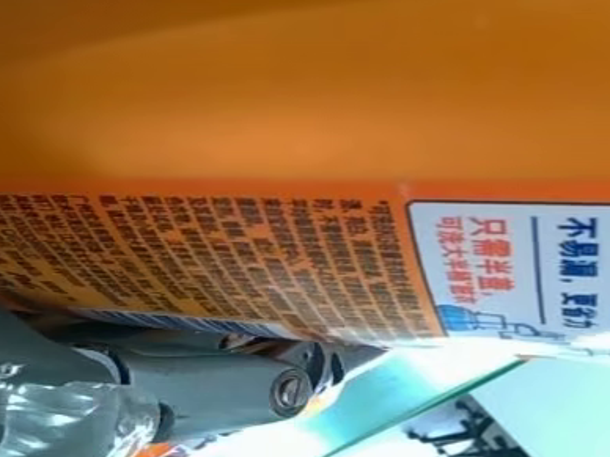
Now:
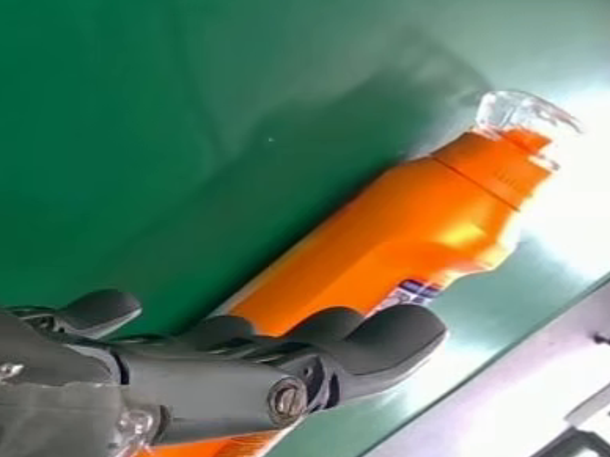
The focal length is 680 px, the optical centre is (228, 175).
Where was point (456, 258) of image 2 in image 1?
hidden
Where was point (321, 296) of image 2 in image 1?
hidden
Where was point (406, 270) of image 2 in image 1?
hidden
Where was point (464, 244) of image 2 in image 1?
hidden
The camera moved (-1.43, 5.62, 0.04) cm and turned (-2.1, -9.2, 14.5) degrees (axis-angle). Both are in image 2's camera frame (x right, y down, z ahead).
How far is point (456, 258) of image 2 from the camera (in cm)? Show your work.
Match in image 1: hidden, so can't triangulate
Estimated depth ≈ 38.9 cm
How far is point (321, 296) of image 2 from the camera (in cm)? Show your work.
Match in image 1: hidden, so can't triangulate
Estimated depth ≈ 37.8 cm
